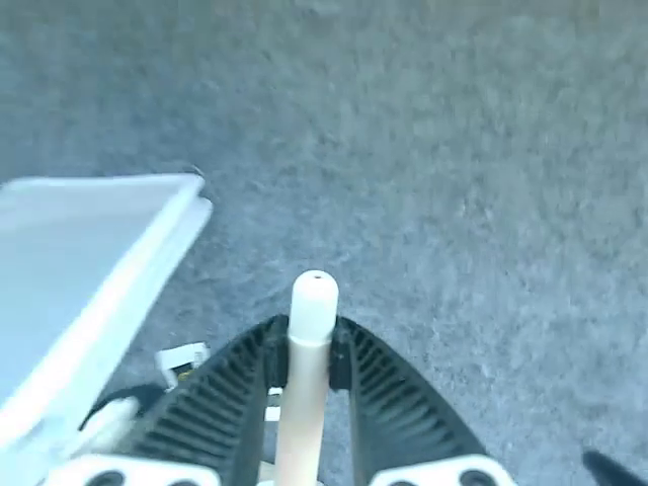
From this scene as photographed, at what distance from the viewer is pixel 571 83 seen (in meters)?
0.268

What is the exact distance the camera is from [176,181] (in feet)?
0.944

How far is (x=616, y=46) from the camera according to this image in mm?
267

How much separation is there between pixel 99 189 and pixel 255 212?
0.104 m

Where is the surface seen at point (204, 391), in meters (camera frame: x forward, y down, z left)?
(0.095, 0.031, 0.027)

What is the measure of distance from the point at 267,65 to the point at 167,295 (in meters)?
0.157

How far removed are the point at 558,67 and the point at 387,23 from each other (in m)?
0.105

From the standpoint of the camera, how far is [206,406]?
3.57 inches

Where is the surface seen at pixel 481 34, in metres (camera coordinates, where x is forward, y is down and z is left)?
(0.277, -0.126, -0.088)

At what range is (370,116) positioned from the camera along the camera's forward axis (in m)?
0.280

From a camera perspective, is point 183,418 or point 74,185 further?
point 74,185

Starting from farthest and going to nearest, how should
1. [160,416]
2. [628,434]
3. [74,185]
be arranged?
[74,185] → [628,434] → [160,416]

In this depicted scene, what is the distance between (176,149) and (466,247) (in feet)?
0.625

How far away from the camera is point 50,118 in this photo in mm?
306

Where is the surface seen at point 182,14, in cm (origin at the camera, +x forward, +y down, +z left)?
(30.0, -15.0, 10.0)

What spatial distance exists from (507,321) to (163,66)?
267 mm

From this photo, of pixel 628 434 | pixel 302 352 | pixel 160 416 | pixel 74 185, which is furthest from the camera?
pixel 74 185

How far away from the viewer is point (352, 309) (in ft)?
0.881

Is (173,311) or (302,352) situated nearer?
(302,352)

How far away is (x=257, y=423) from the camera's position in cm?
9.8

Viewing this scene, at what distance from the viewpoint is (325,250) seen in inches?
10.79

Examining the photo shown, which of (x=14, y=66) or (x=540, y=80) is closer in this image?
(x=540, y=80)

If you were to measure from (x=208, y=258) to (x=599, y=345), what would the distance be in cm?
23.1
